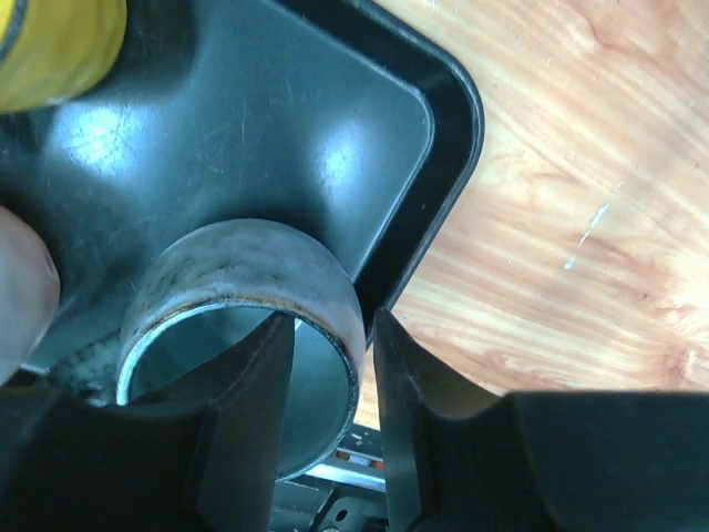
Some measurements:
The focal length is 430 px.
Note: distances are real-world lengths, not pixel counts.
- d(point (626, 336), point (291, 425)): 0.23 m
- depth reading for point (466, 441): 0.05 m
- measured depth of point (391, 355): 0.10 m
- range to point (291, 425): 0.18 m
